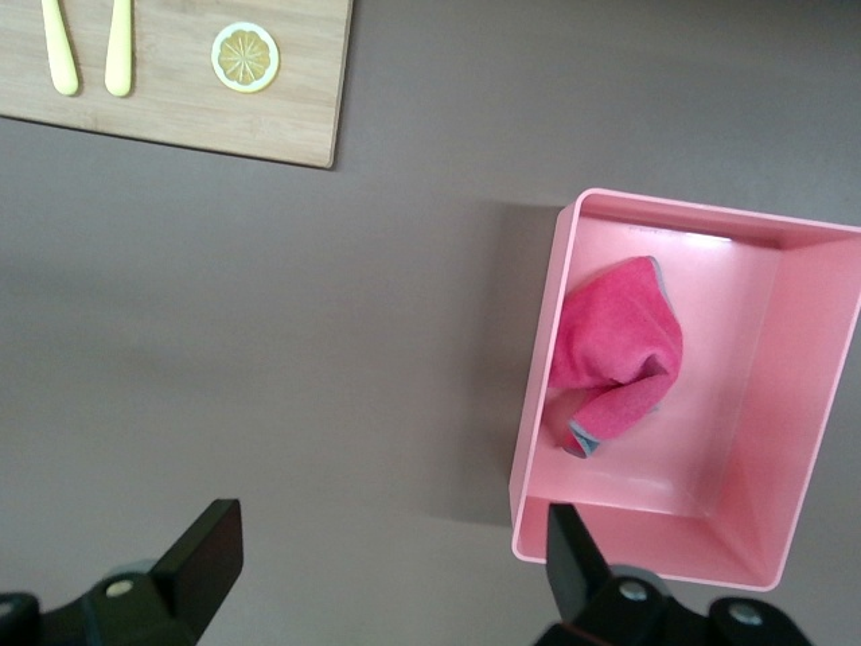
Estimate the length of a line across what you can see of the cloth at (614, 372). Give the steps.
True span ≈ 18.1 cm
Edge pixels: (601, 443), (637, 257)
Span in pixels = sqrt((637 - 601)^2 + (443 - 257)^2) = 189 px
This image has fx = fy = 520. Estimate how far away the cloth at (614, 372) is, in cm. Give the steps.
Depth = focal length * true span / span in pixels = 520 * 18.1 / 189 = 49.8 cm
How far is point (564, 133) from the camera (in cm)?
48.9
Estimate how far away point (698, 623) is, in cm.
10.1
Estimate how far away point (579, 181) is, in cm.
49.8
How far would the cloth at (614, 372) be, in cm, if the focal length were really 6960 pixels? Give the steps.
Depth = focal length * true span / span in pixels = 6960 * 18.1 / 189 = 666.5 cm
